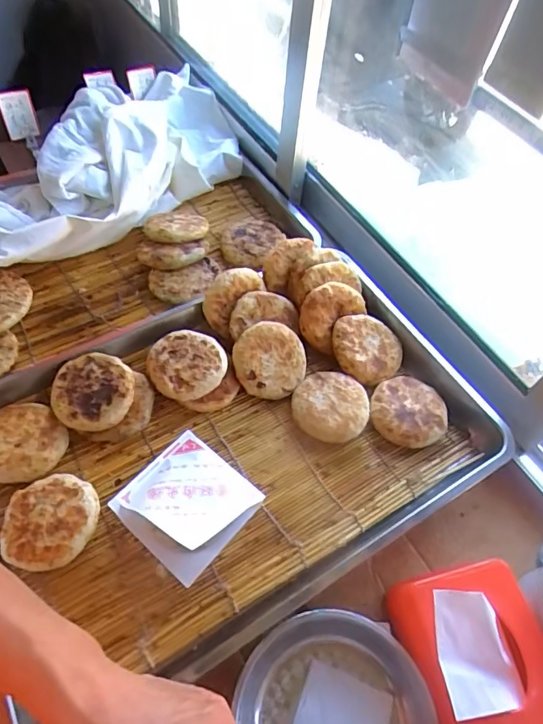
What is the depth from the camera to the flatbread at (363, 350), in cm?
65.2
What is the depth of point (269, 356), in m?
0.624
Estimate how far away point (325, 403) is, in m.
0.603
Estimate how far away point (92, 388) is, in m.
0.579
